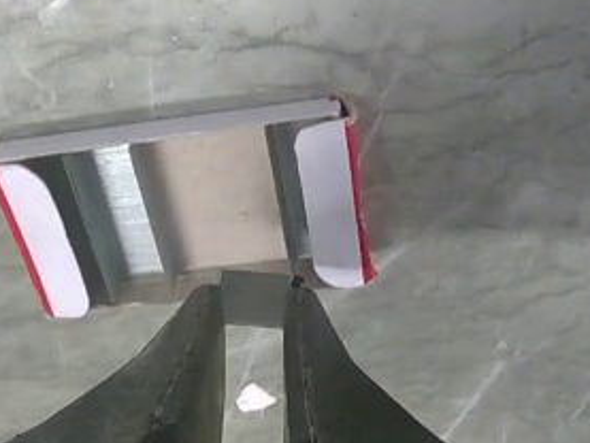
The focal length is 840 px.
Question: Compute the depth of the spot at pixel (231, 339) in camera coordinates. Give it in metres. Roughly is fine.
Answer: 0.19m

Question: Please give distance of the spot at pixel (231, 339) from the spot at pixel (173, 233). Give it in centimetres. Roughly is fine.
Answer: 3cm

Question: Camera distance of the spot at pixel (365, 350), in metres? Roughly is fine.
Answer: 0.19m

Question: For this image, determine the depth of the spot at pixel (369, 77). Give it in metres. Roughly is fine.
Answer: 0.15m

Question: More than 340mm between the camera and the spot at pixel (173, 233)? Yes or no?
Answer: No

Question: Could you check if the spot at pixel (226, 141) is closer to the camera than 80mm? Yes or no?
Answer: No

